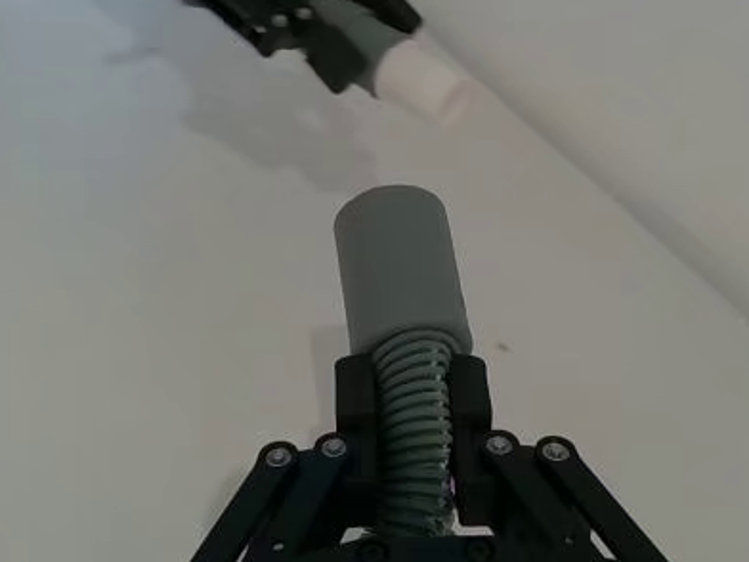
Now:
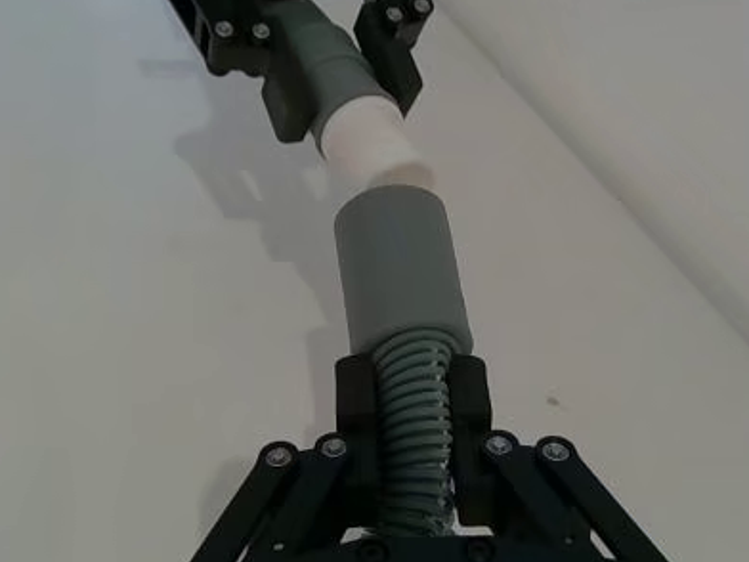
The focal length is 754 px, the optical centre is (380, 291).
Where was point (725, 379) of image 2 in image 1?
[666, 312]
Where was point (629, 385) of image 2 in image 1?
[570, 326]
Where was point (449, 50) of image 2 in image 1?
hidden
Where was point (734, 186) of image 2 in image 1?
[660, 123]
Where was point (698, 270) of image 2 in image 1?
[632, 210]
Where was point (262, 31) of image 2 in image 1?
moved
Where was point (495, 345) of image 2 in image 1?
hidden
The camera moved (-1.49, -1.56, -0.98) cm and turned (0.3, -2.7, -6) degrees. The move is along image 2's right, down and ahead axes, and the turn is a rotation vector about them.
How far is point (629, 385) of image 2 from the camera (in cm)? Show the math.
Same point in image 1: (570, 326)
Lens distortion: small
With the camera's turn undone = (570, 326) rotated by (-0.3, 2.7, 6) degrees = (603, 352)
Shift in y = 352 - 385 = -33 px
Pixels from centre = 352 - 291 = 61 px
Depth = (focal length × move down - pixels from centre × move ahead) / shift = (754 × (-1.56) - 61 × (-0.98)) / (-33) = (-1176.24 - (-59.78)) / (-33) = -1116.46 / (-33) = 33.8 cm
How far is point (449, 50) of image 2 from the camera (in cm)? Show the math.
Same point in image 1: hidden, so can't triangulate
Estimated depth ≈ 49.9 cm
